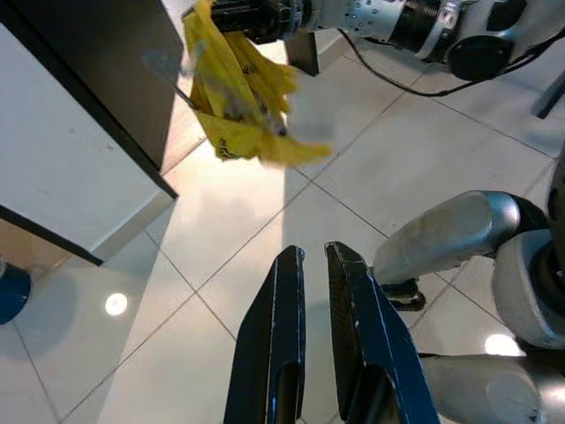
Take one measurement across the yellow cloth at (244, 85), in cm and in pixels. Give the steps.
Actual size ≈ 12.8 cm
Edge pixels: (196, 107), (289, 66)
Size in pixels = √((289 - 196)² + (107 - 66)²) = 102 px
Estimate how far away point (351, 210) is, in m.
1.101
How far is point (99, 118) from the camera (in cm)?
97.1
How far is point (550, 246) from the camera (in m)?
0.339
